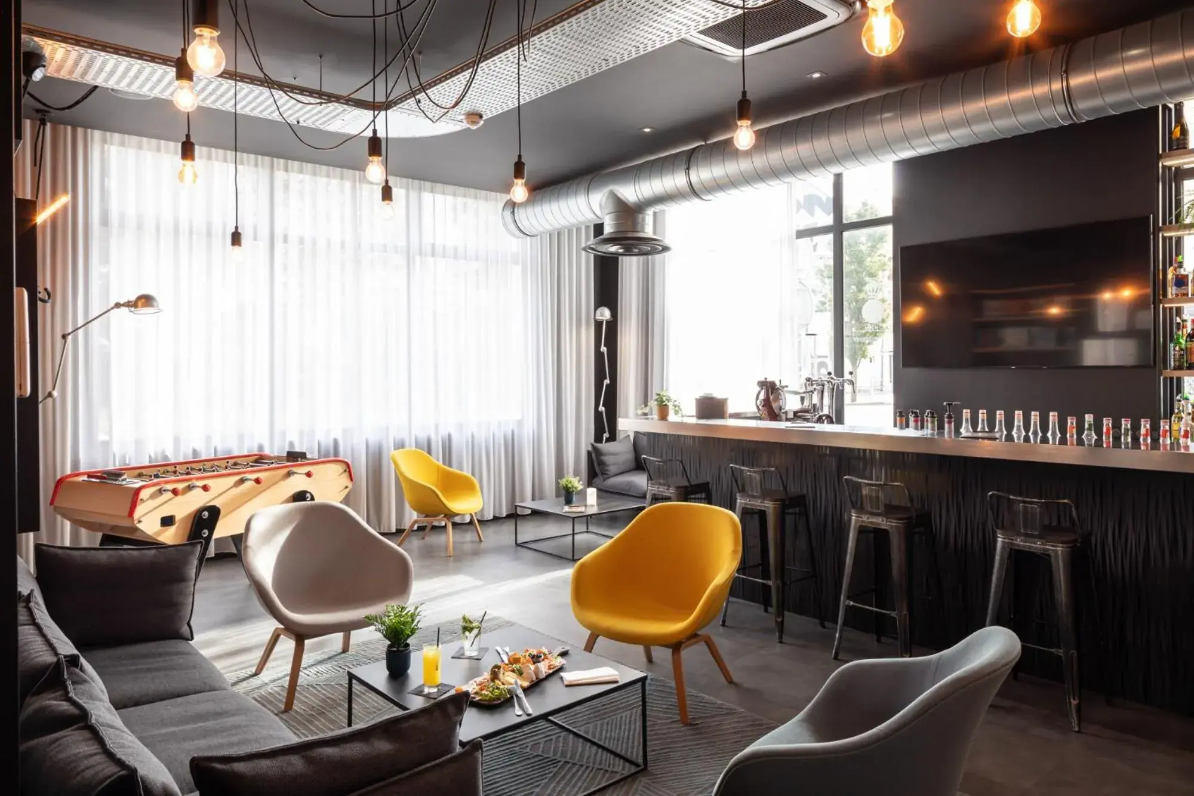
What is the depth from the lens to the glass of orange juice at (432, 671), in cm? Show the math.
Opposite edges: (431, 645), (431, 692)
Real size across the view: about 16.0 cm
Size in the image = 692 - 645 = 47 px
Focal length: about 800 px
Depth = focal length * real size / size in the image = 800 * 16.0 / 47 = 272.3 cm
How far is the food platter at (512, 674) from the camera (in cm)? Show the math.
Opposite edges: (471, 702), (566, 648)
Real size across the view: about 38.0 cm
Size in the image = sqrt((566 - 471)^2 + (702 - 648)^2) = 109 px
Depth = focal length * real size / size in the image = 800 * 38.0 / 109 = 278.9 cm
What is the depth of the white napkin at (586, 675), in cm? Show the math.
Opposite edges: (561, 679), (619, 674)
Real size across the view: about 20.3 cm
Size in the image = sqrt((619 - 561)^2 + (679 - 674)^2) = 58 px
Depth = focal length * real size / size in the image = 800 * 20.3 / 58 = 280.0 cm
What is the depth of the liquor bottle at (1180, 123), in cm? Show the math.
Opposite edges: (1181, 102), (1178, 150)
Real size across the view: about 29.9 cm
Size in the image = sqrt((1181 - 1178)^2 + (150 - 102)^2) = 48 px
Depth = focal length * real size / size in the image = 800 * 29.9 / 48 = 498.3 cm
